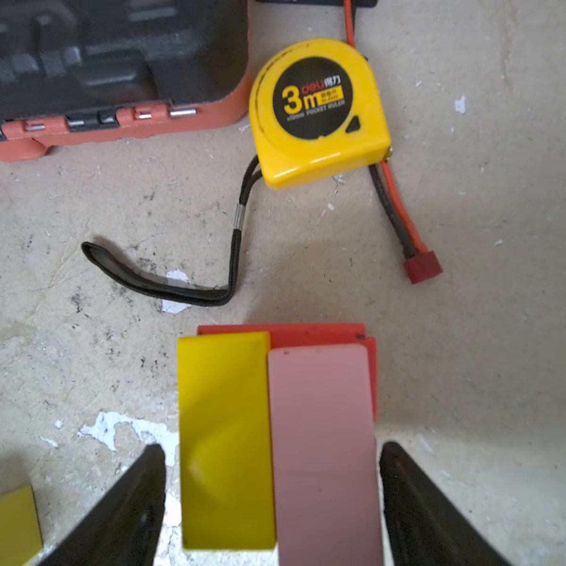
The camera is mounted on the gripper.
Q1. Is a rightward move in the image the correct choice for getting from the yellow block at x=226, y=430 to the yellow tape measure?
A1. yes

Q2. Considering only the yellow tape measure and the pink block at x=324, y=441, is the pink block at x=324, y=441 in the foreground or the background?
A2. the foreground

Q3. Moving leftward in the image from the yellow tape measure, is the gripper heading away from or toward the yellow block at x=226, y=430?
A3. toward

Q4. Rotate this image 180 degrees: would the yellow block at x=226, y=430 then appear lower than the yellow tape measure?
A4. no

